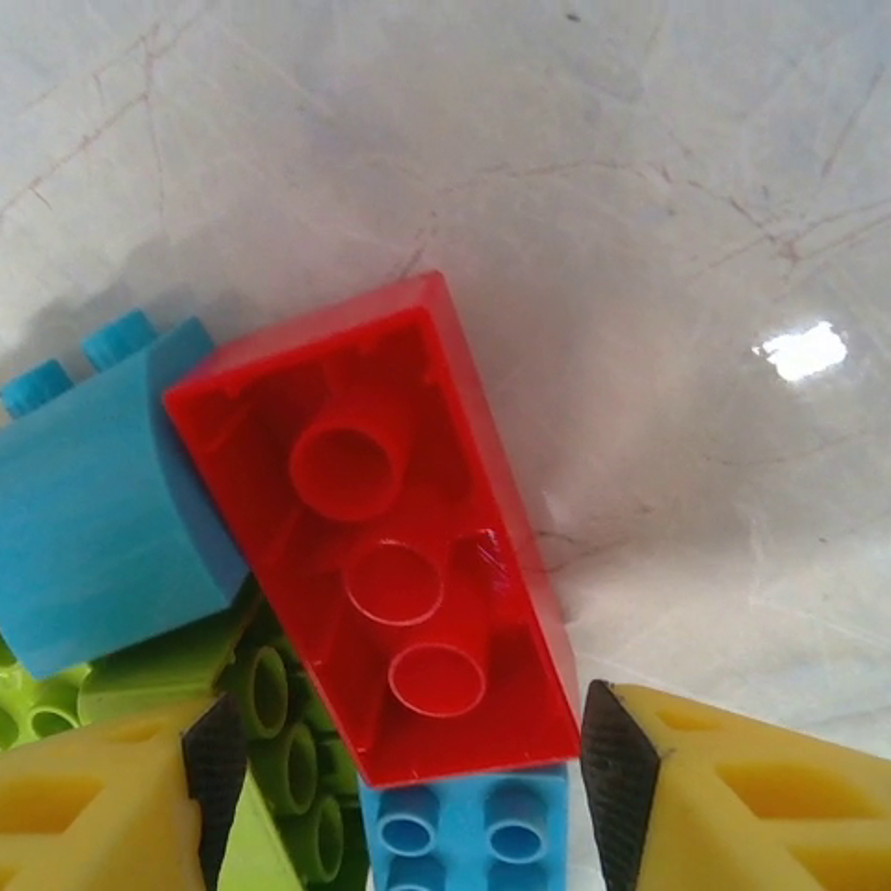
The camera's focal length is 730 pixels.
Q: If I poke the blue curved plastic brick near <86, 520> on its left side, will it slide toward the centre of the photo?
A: yes
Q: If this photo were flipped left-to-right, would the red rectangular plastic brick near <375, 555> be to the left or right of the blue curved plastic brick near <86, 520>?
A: left
